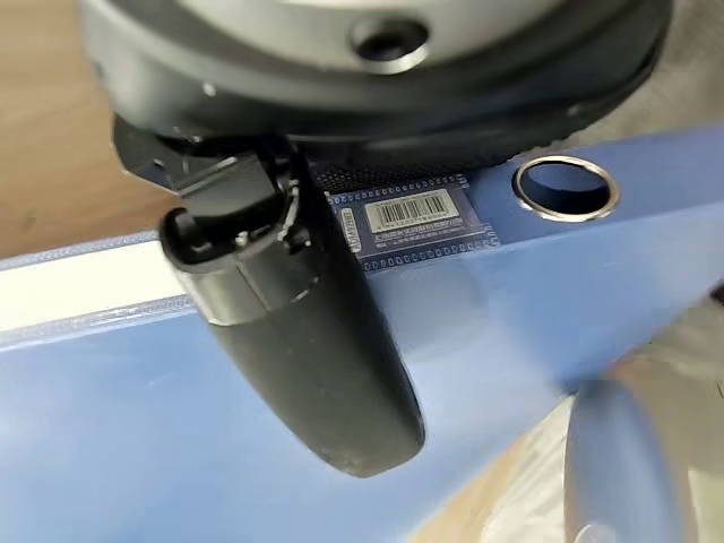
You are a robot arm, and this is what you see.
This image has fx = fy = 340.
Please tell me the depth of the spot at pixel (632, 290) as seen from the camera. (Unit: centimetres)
10.3 centimetres
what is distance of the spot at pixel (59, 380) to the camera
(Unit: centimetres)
9.2 centimetres
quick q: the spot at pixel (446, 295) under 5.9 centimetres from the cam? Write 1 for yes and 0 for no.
0
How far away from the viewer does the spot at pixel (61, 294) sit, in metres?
0.090 metres
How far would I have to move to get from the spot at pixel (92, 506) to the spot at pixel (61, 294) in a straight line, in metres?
0.109 metres
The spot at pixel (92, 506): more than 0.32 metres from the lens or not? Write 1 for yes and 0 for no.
0
